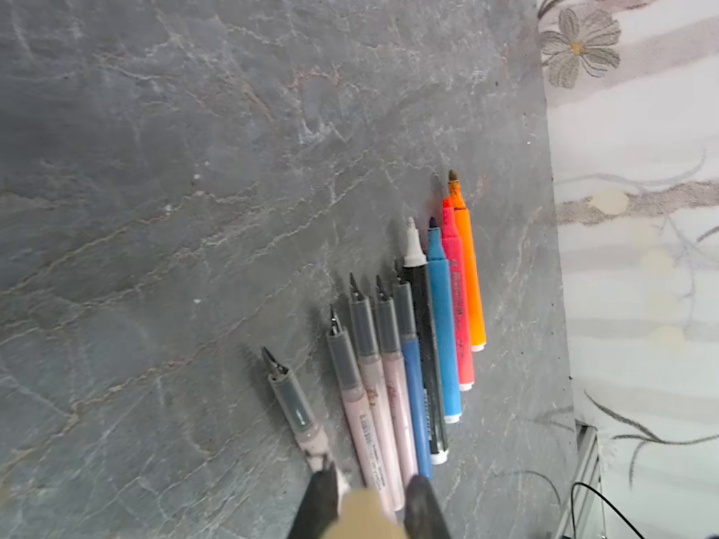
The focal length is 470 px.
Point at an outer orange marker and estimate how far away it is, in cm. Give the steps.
Location: (457, 199)
Endpoints: (449, 173), (484, 347)
Size in pixels = sqrt((484 - 449)^2 + (347 - 173)^2) = 177 px
True size: about 11.9 cm
Depth = focal length * true size / size in pixels = 470 * 11.9 / 177 = 31.6 cm
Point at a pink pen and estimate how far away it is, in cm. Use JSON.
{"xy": [452, 242], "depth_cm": 31.6}
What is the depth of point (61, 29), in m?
0.134
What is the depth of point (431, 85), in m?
0.328
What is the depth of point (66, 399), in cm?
12.9
